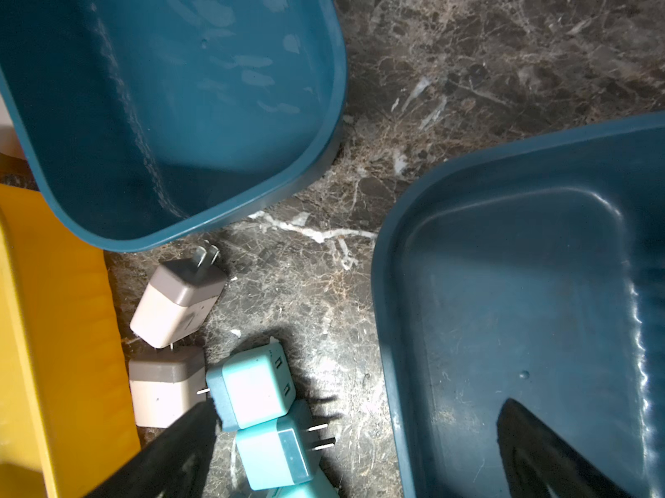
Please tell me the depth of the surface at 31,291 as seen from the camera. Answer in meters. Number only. 0.171
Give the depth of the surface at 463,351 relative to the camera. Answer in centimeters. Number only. 17.6
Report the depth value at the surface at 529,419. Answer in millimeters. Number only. 76
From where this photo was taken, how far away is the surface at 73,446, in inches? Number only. 6.9
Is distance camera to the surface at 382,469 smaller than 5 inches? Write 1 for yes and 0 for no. 0
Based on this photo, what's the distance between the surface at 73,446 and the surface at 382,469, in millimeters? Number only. 194
